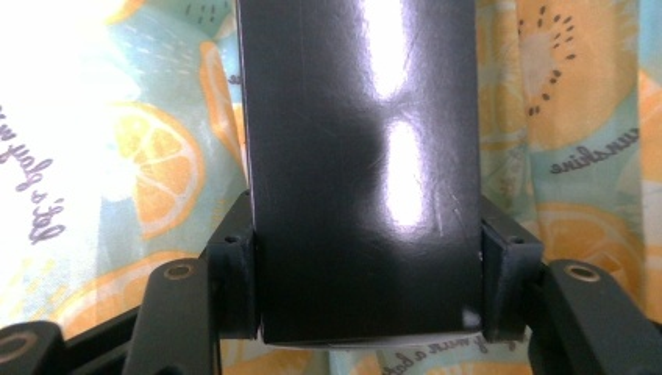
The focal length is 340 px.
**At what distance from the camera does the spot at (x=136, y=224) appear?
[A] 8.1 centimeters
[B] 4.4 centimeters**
[A]

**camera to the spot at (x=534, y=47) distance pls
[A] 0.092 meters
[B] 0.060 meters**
[A]

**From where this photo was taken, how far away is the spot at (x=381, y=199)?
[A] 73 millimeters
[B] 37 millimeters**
[A]

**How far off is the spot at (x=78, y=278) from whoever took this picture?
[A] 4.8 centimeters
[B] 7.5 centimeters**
[B]

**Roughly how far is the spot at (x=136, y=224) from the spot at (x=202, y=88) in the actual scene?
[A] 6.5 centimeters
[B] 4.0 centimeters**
[B]

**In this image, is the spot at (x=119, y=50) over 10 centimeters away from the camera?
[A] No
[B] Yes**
[A]

